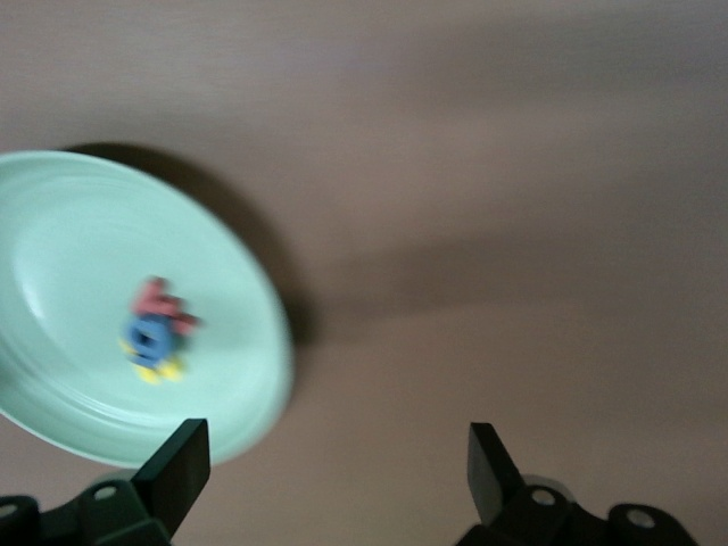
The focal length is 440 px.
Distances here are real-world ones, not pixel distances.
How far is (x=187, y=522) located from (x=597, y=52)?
404mm

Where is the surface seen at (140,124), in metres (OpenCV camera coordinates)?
(-0.108, -0.073, 0.209)

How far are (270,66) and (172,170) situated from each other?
0.232 feet

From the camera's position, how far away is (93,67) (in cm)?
19.9

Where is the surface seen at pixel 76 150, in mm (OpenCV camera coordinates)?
(-144, -63, 216)

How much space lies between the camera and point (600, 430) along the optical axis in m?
0.273

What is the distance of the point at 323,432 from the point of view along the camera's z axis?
28.9 cm

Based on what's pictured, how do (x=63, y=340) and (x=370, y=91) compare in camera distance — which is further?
(x=63, y=340)

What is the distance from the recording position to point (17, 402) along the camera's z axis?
26.7 centimetres

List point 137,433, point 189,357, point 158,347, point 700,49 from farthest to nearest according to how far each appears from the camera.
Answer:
point 137,433
point 189,357
point 158,347
point 700,49

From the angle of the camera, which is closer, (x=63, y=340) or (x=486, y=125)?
(x=486, y=125)

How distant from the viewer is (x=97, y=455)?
278 mm

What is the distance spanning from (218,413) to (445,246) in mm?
175

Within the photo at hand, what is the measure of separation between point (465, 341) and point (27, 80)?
0.832 ft

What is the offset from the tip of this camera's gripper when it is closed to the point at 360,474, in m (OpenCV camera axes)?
(0.005, 0.074, 0.140)

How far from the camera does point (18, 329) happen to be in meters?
0.260

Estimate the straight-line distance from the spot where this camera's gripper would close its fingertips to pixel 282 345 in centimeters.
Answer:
8.3

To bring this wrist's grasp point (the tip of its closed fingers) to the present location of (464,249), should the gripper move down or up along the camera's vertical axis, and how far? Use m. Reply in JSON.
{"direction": "up", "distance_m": 0.077}

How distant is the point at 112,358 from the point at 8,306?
0.206ft

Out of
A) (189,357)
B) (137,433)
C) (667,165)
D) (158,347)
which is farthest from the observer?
(137,433)

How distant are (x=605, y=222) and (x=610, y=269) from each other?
0.026 metres

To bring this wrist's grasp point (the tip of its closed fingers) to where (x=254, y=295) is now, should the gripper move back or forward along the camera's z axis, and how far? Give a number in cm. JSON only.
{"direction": "forward", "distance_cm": 7.4}

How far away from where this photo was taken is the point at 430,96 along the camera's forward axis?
19.6cm

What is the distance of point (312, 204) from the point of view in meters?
0.220

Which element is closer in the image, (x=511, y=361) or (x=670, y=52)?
(x=670, y=52)

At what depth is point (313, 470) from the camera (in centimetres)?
30.6

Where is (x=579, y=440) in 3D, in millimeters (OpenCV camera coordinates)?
(134, 103, 278)
